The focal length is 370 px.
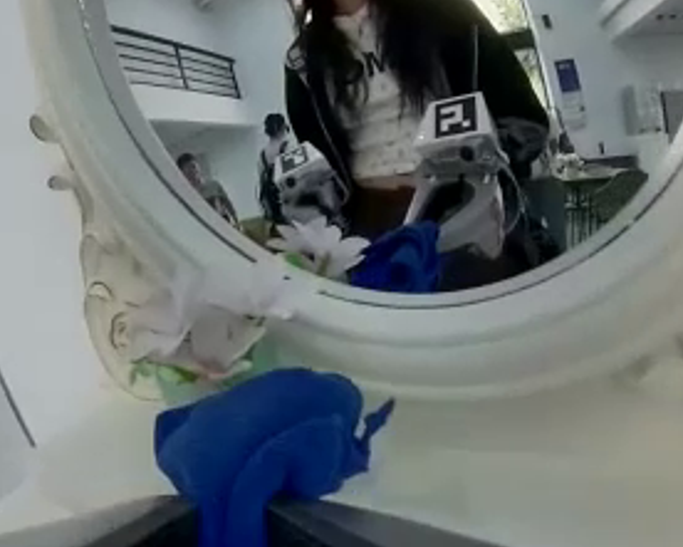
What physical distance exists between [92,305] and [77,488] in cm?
17.8

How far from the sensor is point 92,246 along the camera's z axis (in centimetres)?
29.0

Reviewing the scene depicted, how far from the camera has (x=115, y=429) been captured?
12.07 inches

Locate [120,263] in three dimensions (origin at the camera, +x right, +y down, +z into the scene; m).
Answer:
(-0.190, -0.012, 0.286)

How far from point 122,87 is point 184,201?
0.12 m

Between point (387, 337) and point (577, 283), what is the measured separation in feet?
0.36

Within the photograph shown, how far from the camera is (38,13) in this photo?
0.724ft

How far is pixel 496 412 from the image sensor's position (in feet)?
0.72

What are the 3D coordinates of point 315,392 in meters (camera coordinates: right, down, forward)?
(-0.008, 0.040, 0.122)

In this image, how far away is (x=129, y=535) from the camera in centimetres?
6.3

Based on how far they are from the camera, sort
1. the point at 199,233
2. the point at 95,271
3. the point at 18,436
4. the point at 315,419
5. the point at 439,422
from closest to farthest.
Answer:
the point at 315,419
the point at 439,422
the point at 199,233
the point at 95,271
the point at 18,436

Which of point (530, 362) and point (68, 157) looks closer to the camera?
point (530, 362)

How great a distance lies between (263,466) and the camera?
96 mm

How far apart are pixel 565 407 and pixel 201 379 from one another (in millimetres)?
211

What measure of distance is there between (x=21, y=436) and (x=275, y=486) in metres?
1.04

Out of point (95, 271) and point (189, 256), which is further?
point (95, 271)

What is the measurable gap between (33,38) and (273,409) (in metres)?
0.37

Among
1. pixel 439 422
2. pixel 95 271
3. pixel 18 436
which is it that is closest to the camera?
pixel 439 422

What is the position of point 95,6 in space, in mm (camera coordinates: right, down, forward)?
(-196, -245, 244)

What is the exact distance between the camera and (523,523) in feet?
0.59

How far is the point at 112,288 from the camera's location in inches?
11.88

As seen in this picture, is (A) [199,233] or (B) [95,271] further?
(B) [95,271]

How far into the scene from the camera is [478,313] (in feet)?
0.72
